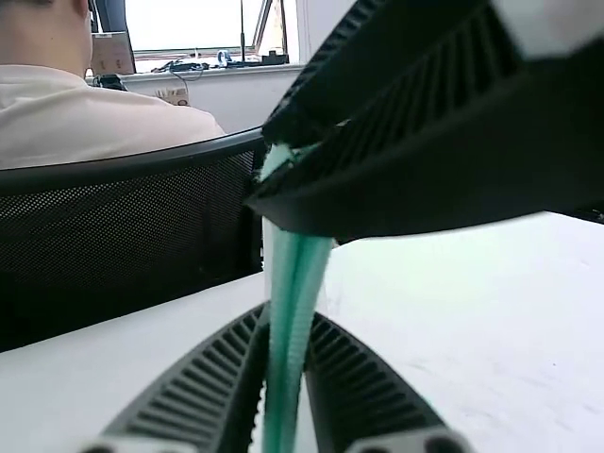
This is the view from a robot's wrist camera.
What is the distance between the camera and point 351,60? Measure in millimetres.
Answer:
roughly 111 millimetres
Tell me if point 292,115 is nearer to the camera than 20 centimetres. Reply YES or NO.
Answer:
YES
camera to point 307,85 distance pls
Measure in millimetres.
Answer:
roughly 120 millimetres
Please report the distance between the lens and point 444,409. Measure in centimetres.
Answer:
roughly 27.5 centimetres
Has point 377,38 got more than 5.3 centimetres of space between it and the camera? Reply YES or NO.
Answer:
YES
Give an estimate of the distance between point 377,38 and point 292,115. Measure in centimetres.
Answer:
roughly 3.2 centimetres
